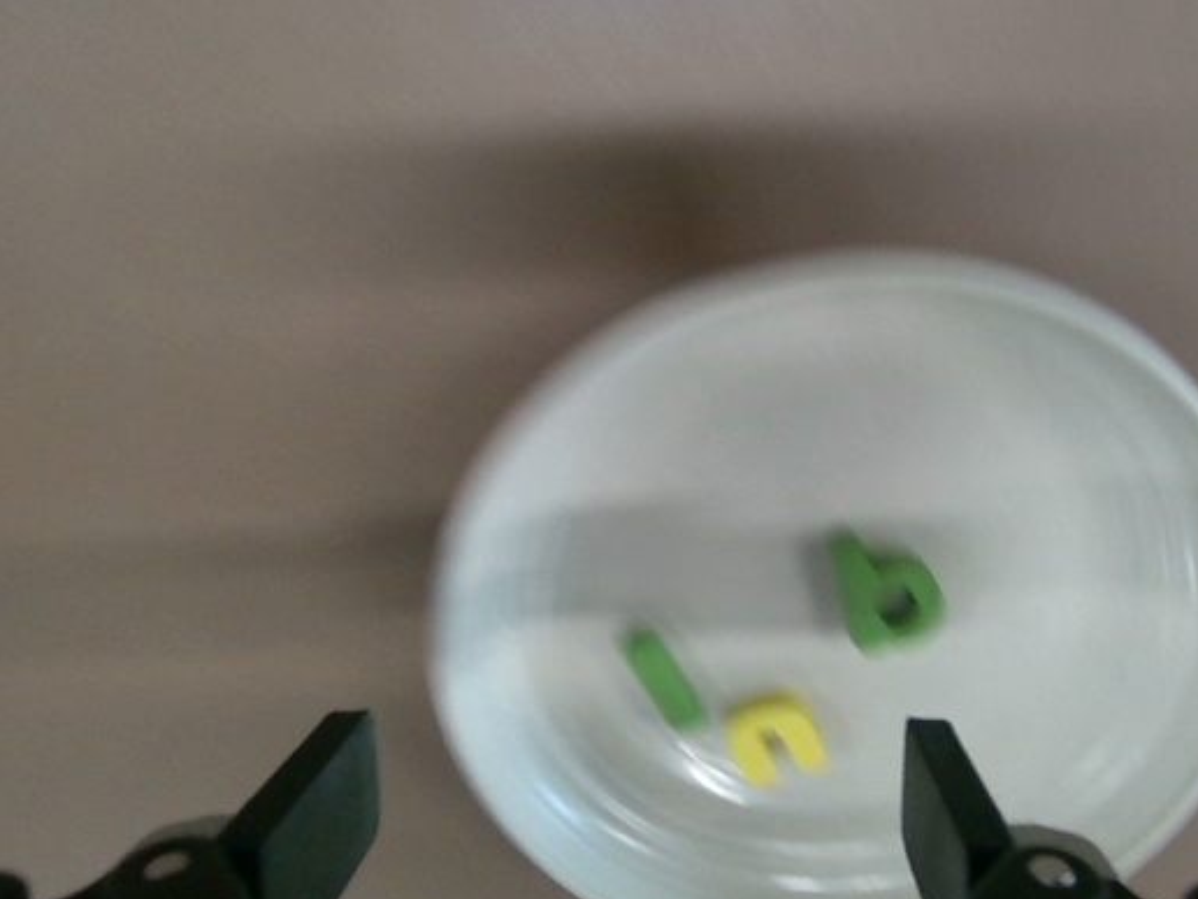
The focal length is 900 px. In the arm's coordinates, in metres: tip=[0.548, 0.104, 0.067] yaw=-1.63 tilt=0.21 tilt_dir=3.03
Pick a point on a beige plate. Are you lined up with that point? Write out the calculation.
Beige plate: pixel (1120, 454)
Going straight down, the gripper lands at: (663, 563)
Gap right in the image ≈ 0.108 m
Gap up in the image ≈ 0.030 m
Image right, in the arm's axes = (cos(yaw), sin(yaw)) = (cos(-1.63), sin(-1.63)) = (-0.059, -0.998)
Image up, in the arm's axes = (-sin(yaw), cos(yaw)) = (0.998, -0.059)
Move = gap right · image right + gap up · image up = 0.108 · (-0.059, -0.998) + 0.030 · (0.998, -0.059) = (0.024, -0.110) m
Goal = tip + move = (0.548, 0.104) + (0.024, -0.110) = (0.572, -0.006) m
Distance to move = √(0.024² + (-0.110)²) = 0.113 m
Lined up (within 0.02 m)? 0.113 ≥ 0.02, so no
